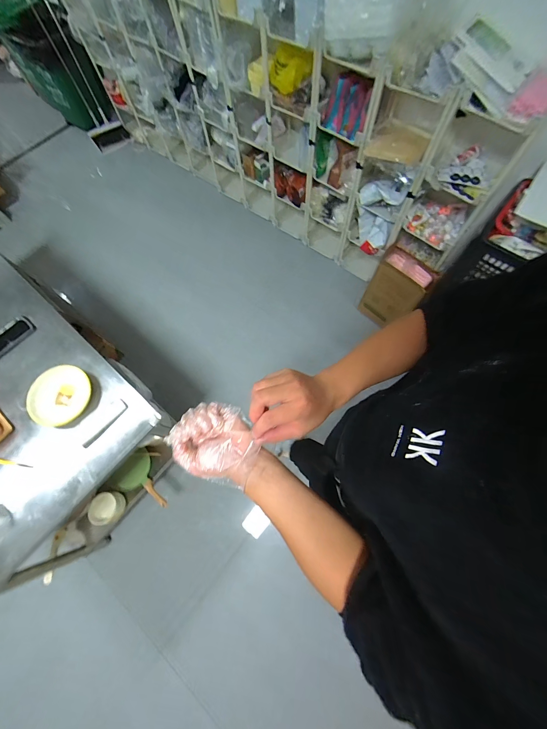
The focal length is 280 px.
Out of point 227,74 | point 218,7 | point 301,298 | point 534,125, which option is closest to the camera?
point 534,125

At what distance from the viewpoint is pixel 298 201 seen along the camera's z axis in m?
1.736

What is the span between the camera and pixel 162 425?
110.9 cm

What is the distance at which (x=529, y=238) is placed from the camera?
3.434ft

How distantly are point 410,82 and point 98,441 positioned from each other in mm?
1635

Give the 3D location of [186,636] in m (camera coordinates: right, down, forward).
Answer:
(-0.409, 1.276, 1.302)

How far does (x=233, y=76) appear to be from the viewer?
1327 millimetres

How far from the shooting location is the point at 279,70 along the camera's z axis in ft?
4.240

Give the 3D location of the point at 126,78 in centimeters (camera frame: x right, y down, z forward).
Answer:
(-98.1, -190.4, 185.0)

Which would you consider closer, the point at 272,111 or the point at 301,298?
the point at 272,111

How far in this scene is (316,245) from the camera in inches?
77.80

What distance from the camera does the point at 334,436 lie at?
0.596 meters

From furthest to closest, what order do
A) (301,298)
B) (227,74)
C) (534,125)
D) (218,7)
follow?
(301,298)
(227,74)
(218,7)
(534,125)

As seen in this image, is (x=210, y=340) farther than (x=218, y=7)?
Yes

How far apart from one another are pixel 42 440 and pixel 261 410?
807 millimetres

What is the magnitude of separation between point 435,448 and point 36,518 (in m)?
0.934

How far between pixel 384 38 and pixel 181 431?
1468mm

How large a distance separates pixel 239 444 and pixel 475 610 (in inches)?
10.50

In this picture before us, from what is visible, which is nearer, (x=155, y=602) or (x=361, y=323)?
(x=155, y=602)

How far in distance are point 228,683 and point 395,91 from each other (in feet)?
8.393

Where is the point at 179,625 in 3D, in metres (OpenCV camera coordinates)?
(-0.444, 1.239, 1.317)

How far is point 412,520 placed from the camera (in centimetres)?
26.4

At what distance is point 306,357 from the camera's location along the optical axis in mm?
2333
